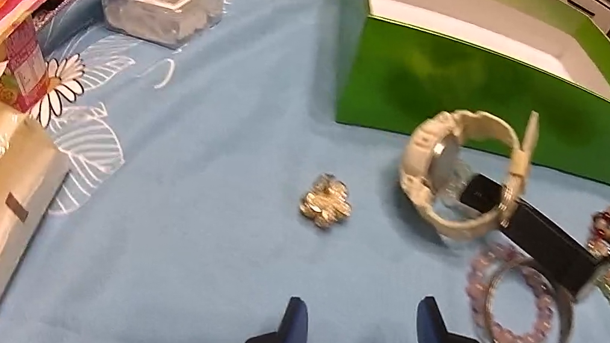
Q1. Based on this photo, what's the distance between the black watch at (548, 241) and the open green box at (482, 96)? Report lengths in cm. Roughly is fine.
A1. Looks like 9 cm.

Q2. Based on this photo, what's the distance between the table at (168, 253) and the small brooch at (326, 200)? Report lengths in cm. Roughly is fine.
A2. Looks like 7 cm.

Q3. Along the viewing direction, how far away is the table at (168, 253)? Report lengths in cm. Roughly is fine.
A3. The camera is 14 cm from the table at (168, 253).

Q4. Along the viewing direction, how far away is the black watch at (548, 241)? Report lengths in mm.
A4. Its depth is about 170 mm.

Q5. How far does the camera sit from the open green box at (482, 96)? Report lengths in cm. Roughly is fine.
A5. Approximately 19 cm.

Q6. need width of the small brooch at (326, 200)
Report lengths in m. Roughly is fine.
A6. I'd estimate 0.02 m.

